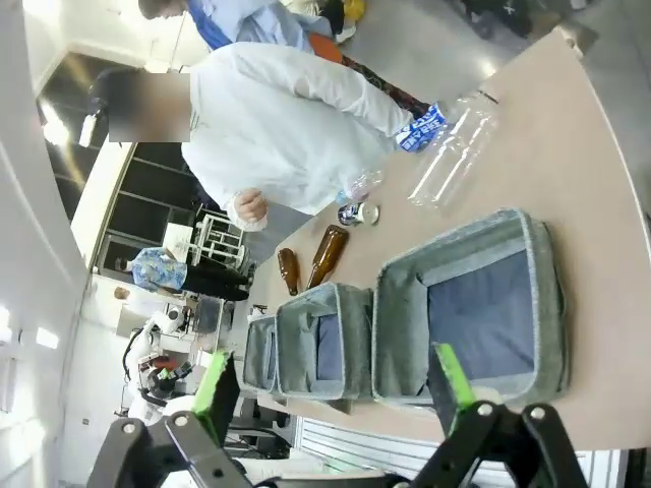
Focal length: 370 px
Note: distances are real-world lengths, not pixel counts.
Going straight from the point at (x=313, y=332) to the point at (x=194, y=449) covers 83.2 cm.
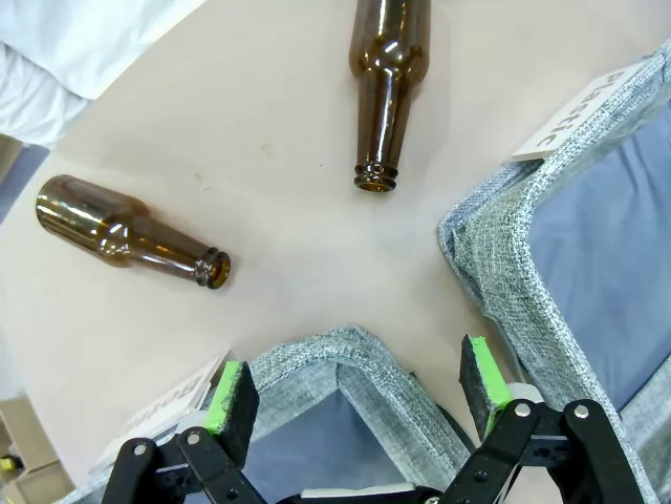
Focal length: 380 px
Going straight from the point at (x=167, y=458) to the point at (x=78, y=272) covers 28.6 cm.
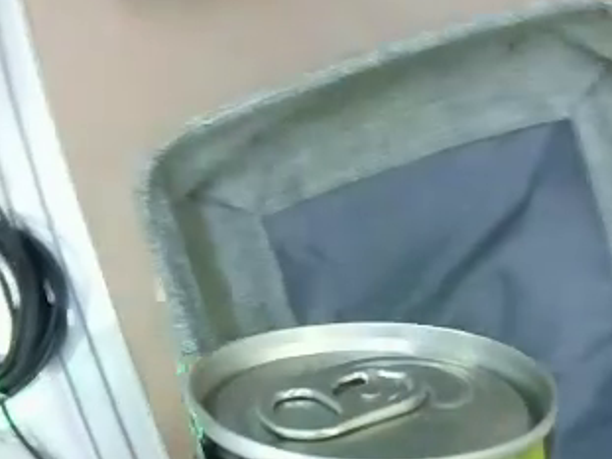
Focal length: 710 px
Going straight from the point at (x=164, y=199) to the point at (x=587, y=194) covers 19.9 cm.
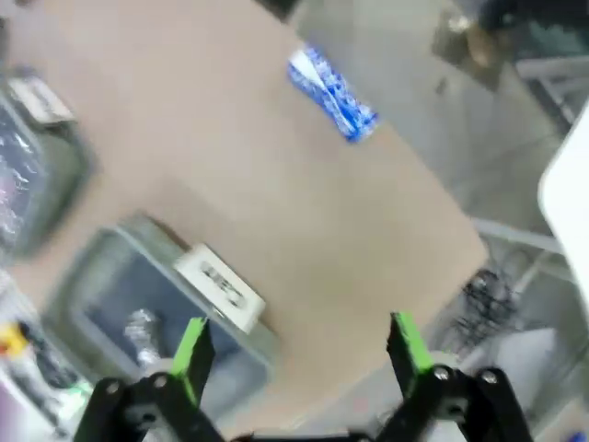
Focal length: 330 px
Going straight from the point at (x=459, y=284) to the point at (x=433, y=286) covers 4.6 cm.
